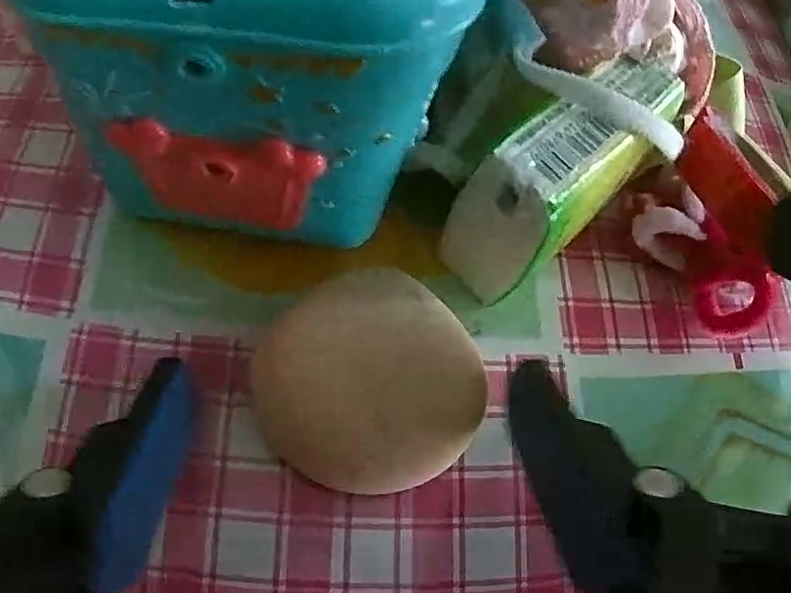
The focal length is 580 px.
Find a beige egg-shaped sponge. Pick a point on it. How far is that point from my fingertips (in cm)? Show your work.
Where the fingertips would meet: pixel (344, 372), depth ≈ 13.1 cm
Beige egg-shaped sponge: pixel (366, 378), depth ≈ 11.3 cm
Ahead = object depth - fingertip depth = 11.3 - 13.1 = -1.8 cm
Right of the fingertips ≈ 0.4 cm
Down from the fingertips ≈ -0.3 cm
Straight-line distance = √(ahead² + right² + down²) = √((-1.8)² + 0.4² + (-0.3)²) = 1.9 cm
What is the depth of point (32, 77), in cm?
16.3
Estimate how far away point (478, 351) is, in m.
0.12
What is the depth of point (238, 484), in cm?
11.4
